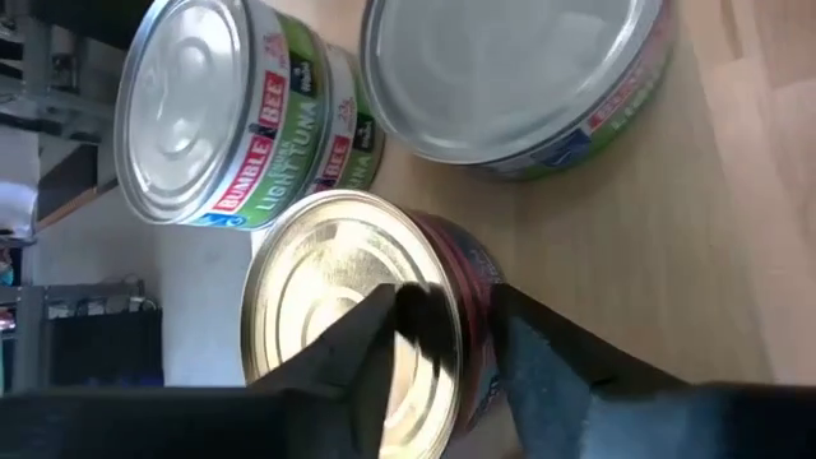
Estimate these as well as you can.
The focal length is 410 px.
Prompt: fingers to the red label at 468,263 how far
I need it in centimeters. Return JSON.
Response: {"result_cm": 1.2}

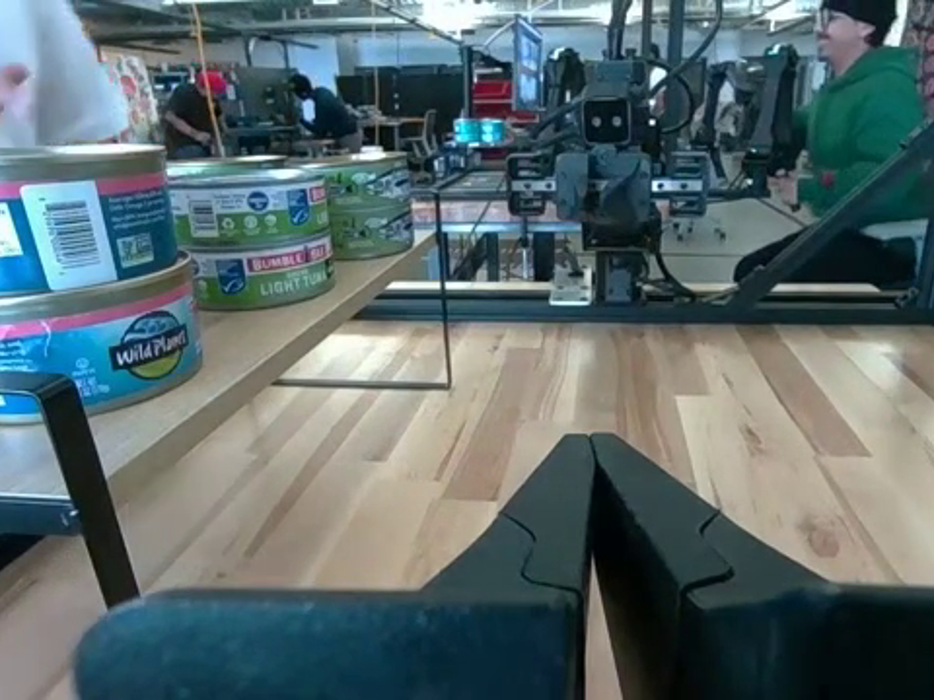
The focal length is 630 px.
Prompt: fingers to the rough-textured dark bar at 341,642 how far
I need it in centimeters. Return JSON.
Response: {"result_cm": 7.7}

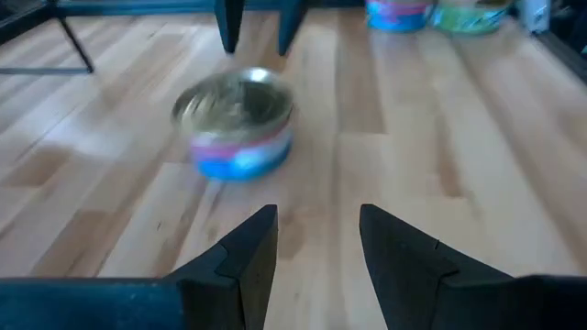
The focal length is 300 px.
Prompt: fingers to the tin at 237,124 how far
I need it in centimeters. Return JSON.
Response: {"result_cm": 10.8}

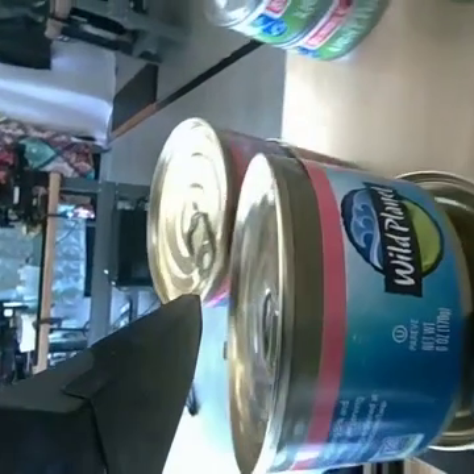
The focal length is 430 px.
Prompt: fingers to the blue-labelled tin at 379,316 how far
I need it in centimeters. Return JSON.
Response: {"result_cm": 2.3}

